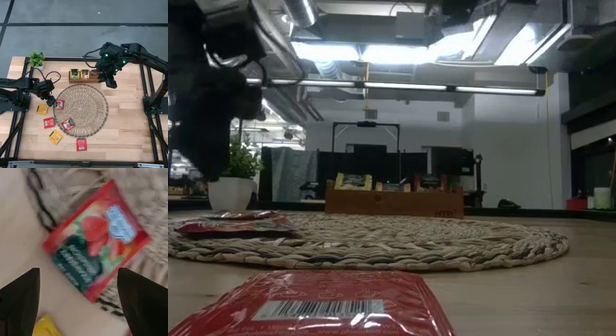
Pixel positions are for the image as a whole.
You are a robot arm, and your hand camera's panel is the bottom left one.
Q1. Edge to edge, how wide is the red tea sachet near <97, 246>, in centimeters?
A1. Best guess: 7 centimeters.

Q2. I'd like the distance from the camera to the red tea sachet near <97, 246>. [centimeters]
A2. It's about 16 centimeters away.

